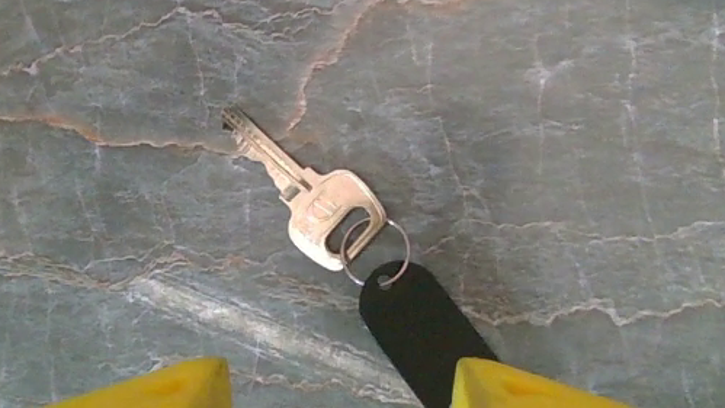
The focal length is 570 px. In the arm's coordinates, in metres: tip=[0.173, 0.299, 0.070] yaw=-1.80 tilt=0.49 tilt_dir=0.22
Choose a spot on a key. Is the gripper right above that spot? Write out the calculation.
Key: at (333, 212)
Spot straight below the gripper: (384, 314)
Offset right in the picture ≈ -0.015 m
Offset up in the picture ≈ 0.023 m
Picture right, in the arm's axes = (cos(yaw), sin(yaw)) = (cos(-1.80), sin(-1.80)) = (-0.227, -0.974)
Picture up, in the arm's axes = (-sin(yaw), cos(yaw)) = (0.974, -0.227)
Move = offset right × picture right + offset up × picture up = -0.015 × (-0.227, -0.974) + 0.023 × (0.974, -0.227) = (0.026, 0.009) m
Goal = tip + move = (0.173, 0.299) + (0.026, 0.009) = (0.199, 0.308) m
Length of the move = √(0.026² + 0.009²) = 0.028 m
Lined up (within 0.02 m)? 0.028 ≥ 0.02, so no
